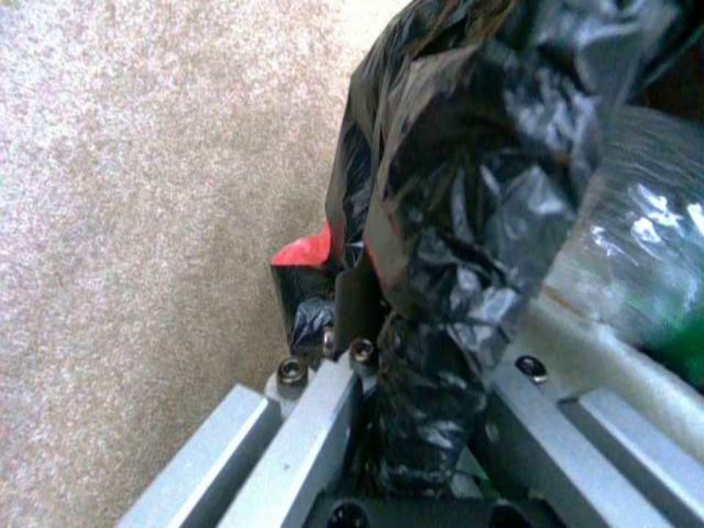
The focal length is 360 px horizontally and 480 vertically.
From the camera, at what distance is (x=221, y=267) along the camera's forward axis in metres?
0.31

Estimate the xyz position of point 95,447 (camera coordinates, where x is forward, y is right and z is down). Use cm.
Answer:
(24.7, -17.8, 9.7)

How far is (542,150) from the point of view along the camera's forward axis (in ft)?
0.17

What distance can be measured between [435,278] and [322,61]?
1.280ft

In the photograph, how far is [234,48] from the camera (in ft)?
1.21

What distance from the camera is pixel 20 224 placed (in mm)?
261

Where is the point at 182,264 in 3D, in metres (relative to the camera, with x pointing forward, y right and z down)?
(0.298, -0.140, 0.001)

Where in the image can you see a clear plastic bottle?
(646, 234)

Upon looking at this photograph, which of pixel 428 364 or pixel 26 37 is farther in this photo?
pixel 26 37

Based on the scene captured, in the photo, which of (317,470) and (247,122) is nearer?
(317,470)

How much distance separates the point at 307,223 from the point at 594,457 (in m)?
0.31

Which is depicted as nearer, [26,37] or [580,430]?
[580,430]

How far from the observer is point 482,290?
62 mm

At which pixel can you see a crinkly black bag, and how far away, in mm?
[470,169], 58 mm

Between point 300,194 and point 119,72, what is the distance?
0.584ft

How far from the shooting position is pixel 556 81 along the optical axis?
51 mm

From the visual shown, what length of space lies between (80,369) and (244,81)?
0.24m

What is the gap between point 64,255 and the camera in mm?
267

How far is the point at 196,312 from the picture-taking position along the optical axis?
0.964 ft
